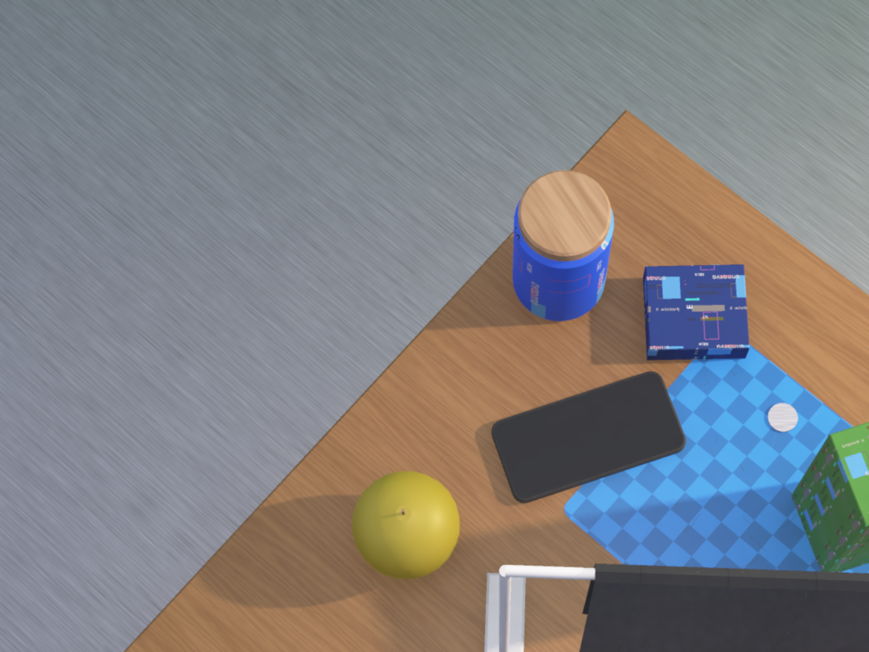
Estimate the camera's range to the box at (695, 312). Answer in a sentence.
It's roughly 4.9 ft from the lens.
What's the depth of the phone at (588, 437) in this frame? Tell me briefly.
4.9 ft, roughly.
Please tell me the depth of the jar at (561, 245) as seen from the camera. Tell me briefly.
About 4.6 ft.
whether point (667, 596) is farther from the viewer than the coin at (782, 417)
No
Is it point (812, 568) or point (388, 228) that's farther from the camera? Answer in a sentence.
The more distant is point (388, 228).
